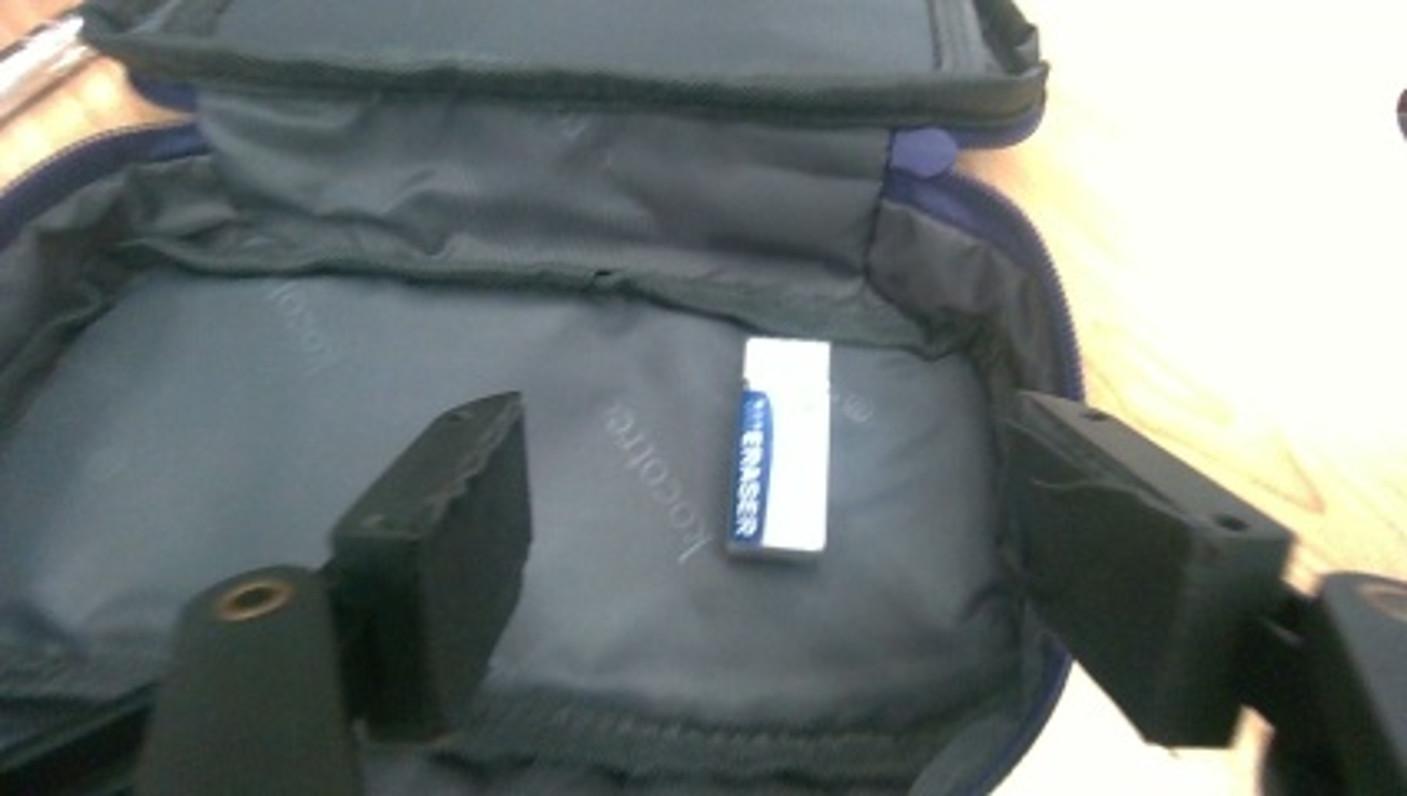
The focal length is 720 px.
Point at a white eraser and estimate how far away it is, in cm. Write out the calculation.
Pixel: (781, 446)
Edge pixels: (775, 552), (792, 340)
Size in pixels = sqrt((792 - 775)**2 + (552 - 340)**2) = 213 px
Actual size ~ 4.3 cm
Distance = focal length * actual size / size in pixels = 720 * 4.3 / 213 = 14.5 cm
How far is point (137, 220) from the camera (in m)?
0.162
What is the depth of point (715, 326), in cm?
16.2
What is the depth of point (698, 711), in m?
0.126
